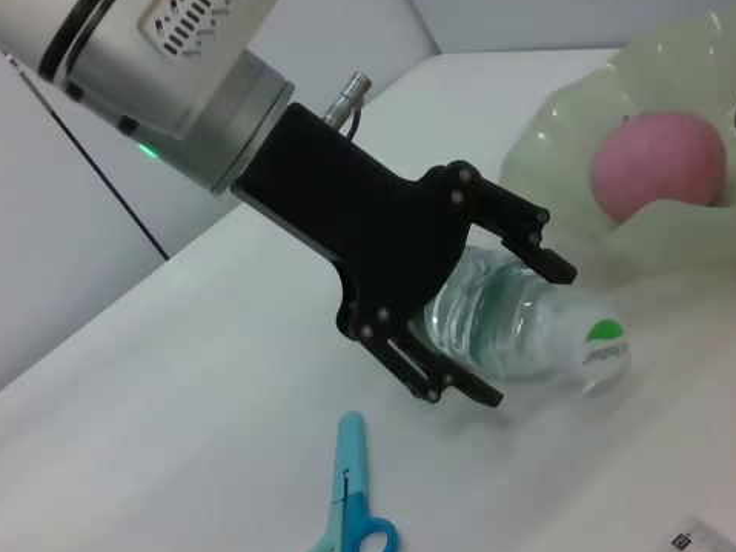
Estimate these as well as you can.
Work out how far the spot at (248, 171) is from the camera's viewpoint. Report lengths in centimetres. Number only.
35.4
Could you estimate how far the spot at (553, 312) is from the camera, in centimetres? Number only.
39.7
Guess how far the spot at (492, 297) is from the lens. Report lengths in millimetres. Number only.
421
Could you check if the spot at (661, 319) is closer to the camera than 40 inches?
Yes.
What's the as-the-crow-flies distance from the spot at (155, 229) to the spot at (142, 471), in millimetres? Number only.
384
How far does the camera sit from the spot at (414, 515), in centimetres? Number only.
42.5
